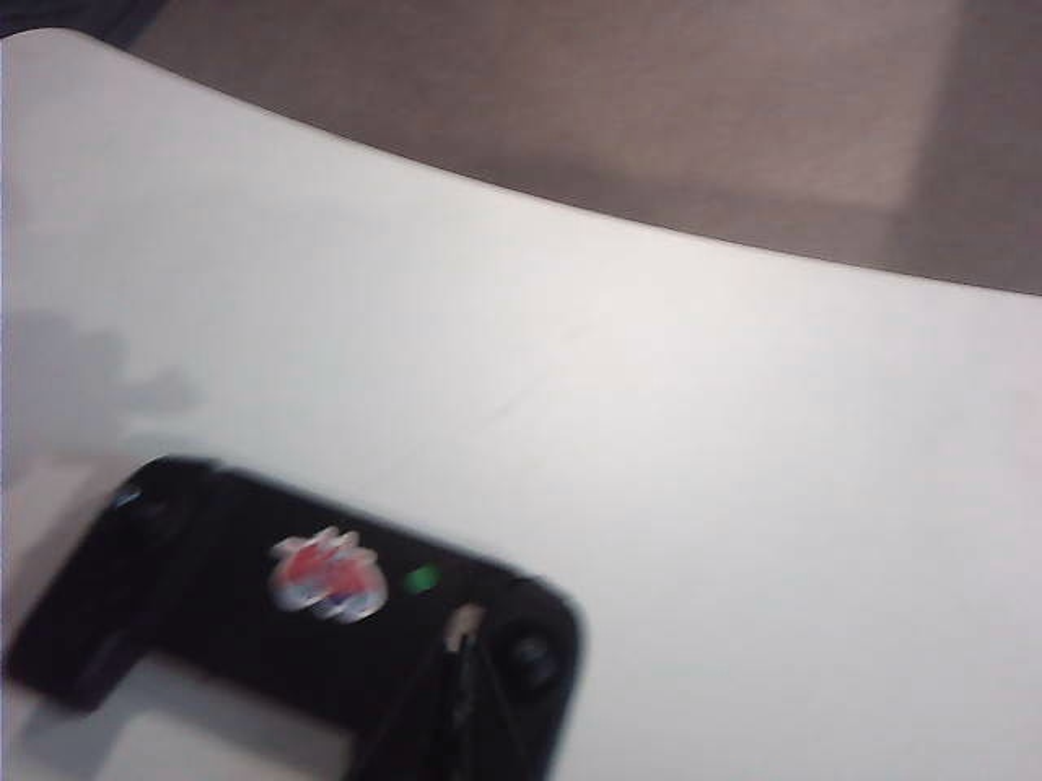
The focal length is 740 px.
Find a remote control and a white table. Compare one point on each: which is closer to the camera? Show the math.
Remote control: at (293, 604), depth ≈ 30.1 cm
White table: at (684, 407), depth ≈ 36.0 cm
Compare the depths: 30.1 < 36.0
Closer: remote control
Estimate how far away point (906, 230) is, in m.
1.181
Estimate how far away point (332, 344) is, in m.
0.380
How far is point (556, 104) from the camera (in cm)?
131.9
